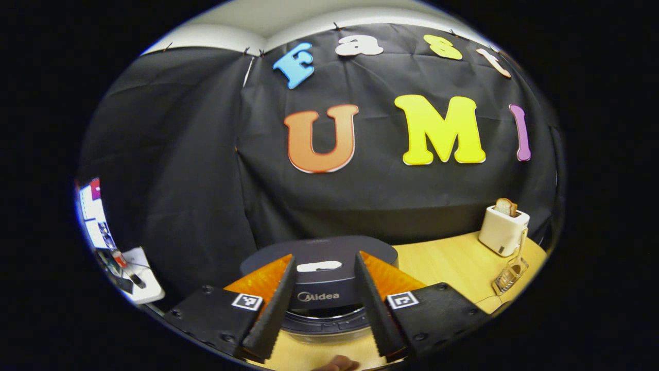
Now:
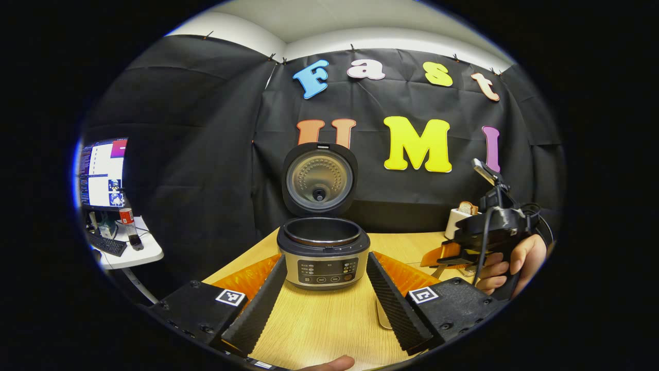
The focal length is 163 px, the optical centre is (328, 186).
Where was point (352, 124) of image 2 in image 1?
[354, 111]
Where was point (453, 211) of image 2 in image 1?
[488, 211]
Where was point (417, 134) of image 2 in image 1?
[440, 115]
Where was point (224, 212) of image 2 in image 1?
[219, 236]
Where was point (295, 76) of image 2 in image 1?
[275, 65]
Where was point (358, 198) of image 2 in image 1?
[374, 206]
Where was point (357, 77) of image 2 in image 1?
[349, 54]
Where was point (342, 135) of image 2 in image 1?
[342, 127]
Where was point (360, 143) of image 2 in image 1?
[368, 134]
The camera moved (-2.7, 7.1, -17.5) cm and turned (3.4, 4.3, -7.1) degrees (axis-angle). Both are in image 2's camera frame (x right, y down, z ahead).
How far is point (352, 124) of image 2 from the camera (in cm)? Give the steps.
Match in image 1: (354, 111)
Lens distortion: too large to triangulate
Depth by eye ≈ 73.7 cm
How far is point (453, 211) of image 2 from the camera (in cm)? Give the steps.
Match in image 1: (488, 211)
Lens distortion: too large to triangulate
Depth by eye ≈ 56.0 cm
